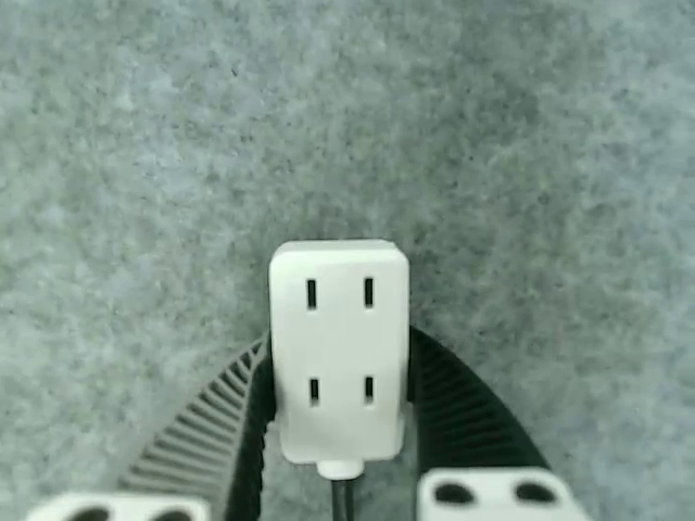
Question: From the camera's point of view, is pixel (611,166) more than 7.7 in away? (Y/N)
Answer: N

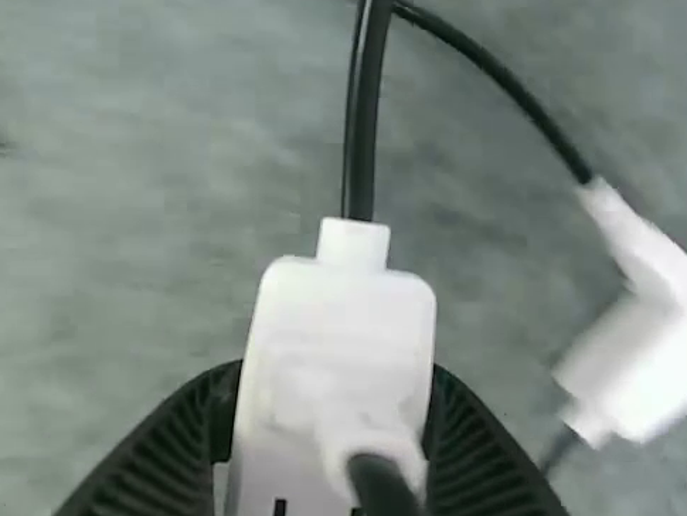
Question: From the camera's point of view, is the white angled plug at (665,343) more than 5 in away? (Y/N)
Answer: Y

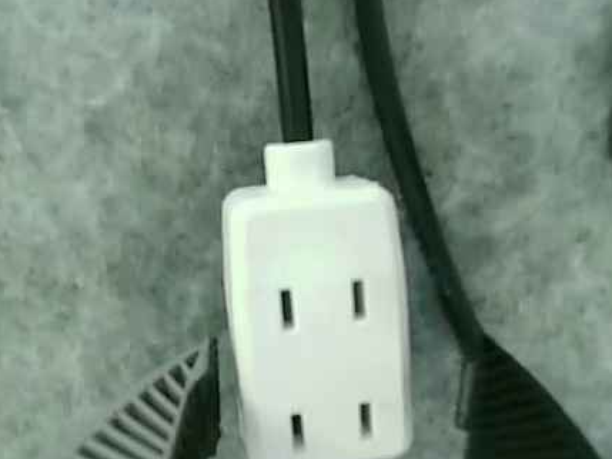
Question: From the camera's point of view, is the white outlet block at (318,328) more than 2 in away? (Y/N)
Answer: Y

